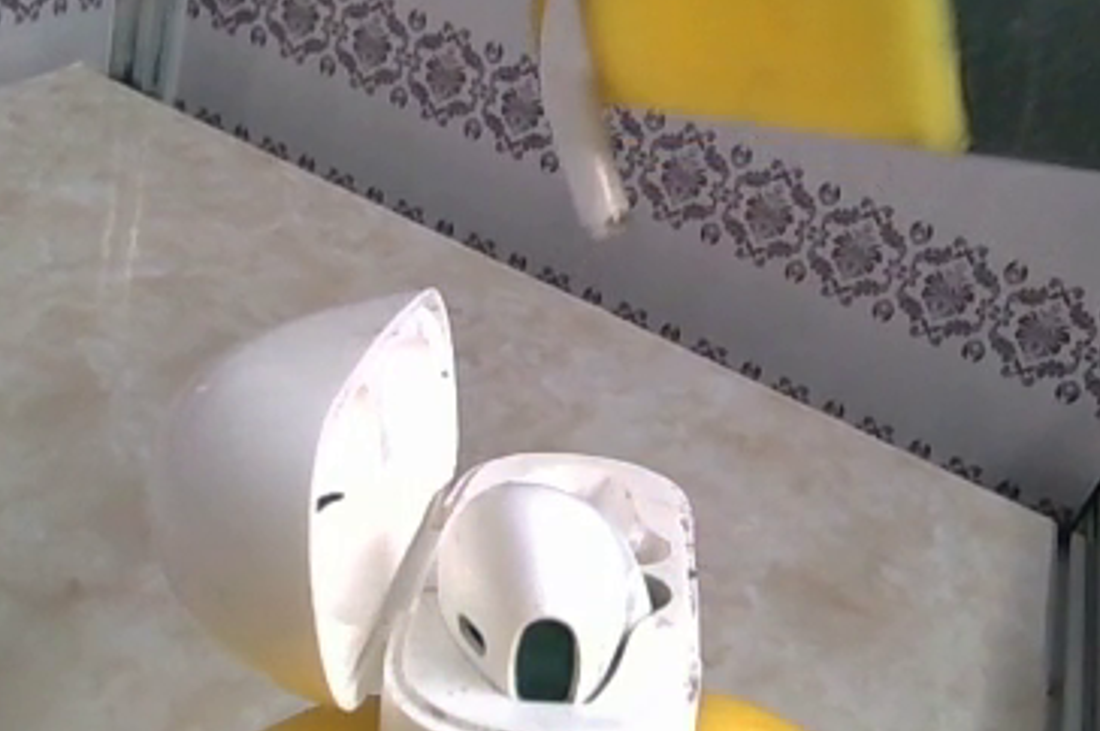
The width across the white earbud works out to 1.4 centimetres.
The picture puts the charging case at a depth of 6.9 centimetres.
Relative to the camera, the white earbud sits at a depth of 7.2 centimetres.
